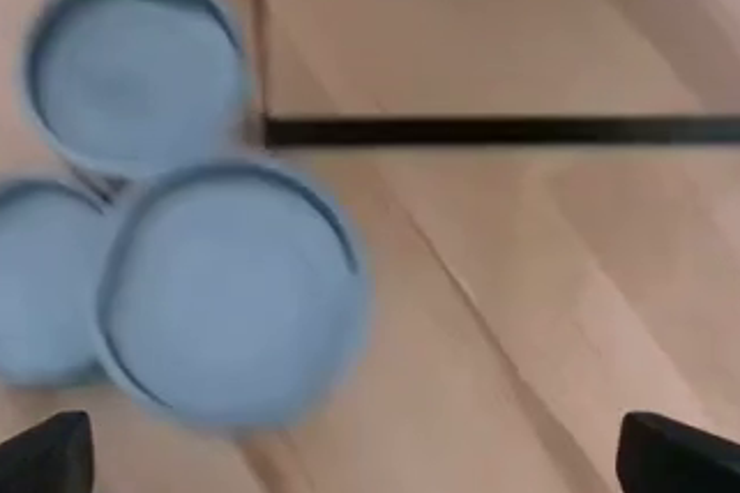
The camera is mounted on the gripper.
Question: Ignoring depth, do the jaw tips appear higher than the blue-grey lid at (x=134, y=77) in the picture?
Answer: no

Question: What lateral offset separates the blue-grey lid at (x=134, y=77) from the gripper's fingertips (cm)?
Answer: 5.7 left

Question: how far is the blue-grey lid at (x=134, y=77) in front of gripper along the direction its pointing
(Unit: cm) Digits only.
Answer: 12.8

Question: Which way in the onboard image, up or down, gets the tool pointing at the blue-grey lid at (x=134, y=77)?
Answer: up

